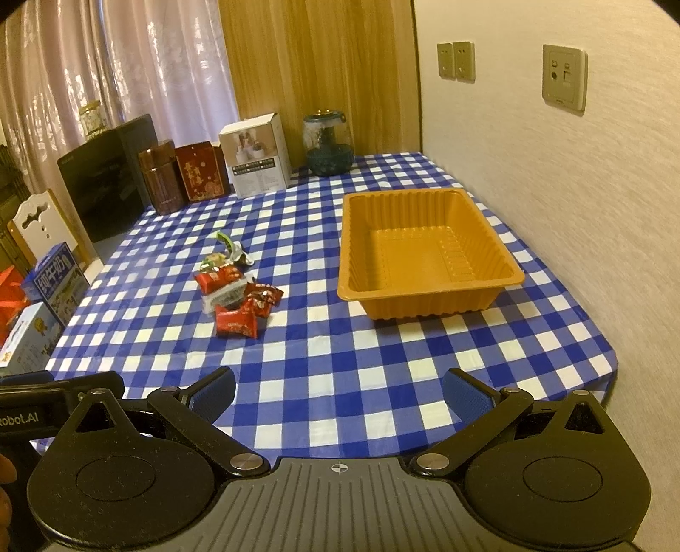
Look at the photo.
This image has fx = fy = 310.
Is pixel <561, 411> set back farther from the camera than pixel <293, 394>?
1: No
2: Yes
1
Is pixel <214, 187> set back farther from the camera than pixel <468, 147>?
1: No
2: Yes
2
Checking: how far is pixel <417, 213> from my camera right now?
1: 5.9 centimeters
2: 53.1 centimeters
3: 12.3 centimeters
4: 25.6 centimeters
2
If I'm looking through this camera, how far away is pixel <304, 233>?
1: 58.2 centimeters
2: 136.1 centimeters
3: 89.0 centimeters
1
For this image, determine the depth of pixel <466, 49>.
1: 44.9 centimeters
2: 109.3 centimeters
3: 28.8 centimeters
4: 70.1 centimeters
1
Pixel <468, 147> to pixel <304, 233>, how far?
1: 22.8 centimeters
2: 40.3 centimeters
2
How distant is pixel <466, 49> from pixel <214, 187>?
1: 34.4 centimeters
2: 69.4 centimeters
2
